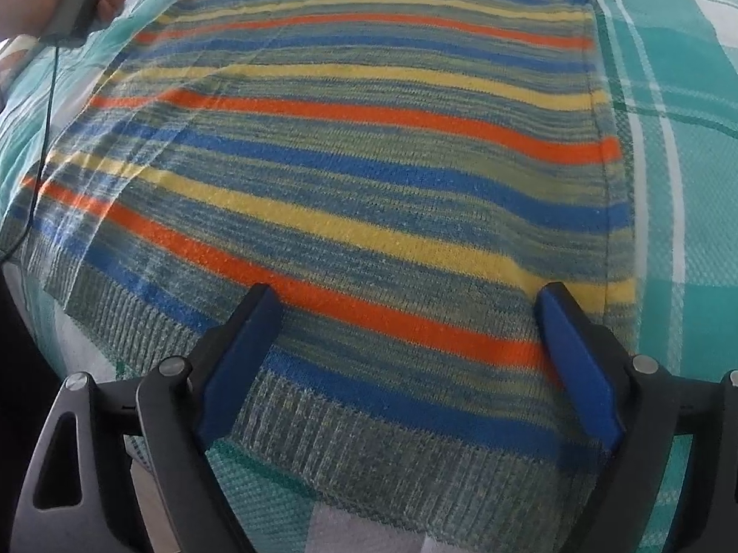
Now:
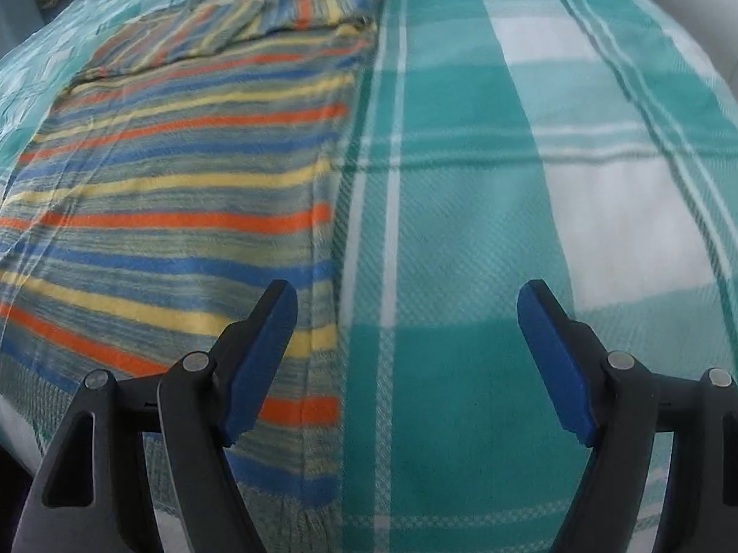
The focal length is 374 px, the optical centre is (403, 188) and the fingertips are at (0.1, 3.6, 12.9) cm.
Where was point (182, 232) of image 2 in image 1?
[430, 136]
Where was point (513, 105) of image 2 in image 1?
out of view
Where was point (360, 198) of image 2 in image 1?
[640, 140]
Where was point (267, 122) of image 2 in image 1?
[507, 37]
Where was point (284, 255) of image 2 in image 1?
[572, 191]
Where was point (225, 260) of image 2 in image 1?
[500, 183]
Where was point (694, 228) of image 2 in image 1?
out of view
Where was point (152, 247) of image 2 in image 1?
[376, 148]
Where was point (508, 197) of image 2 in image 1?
out of view
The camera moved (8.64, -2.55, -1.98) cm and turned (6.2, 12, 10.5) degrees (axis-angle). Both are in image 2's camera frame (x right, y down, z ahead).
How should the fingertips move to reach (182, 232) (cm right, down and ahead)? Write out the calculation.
Match in image 1: (430, 136)
Lens distortion: too large to triangulate
Depth by eye ≈ 16.2 cm
Right of the camera ≈ -11.0 cm
Down from the camera ≈ 2.2 cm
Offset = (right, down, depth) - fingertips = (-11.0, 2.2, 16.2) - (0.1, 3.6, 12.9) = (-11.1, -1.4, 3.3) cm
If I closed now, would that point be between the fingertips? no
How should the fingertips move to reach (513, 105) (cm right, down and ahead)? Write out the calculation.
Match in image 1: out of view, so can't triangulate
Depth by eye ≈ 21.2 cm
Right of the camera ≈ 6.5 cm
Down from the camera ≈ -4.9 cm
Offset = (right, down, depth) - fingertips = (6.5, -4.9, 21.2) - (0.1, 3.6, 12.9) = (6.4, -8.5, 8.3) cm
If I closed now, would that point be between the fingertips? no
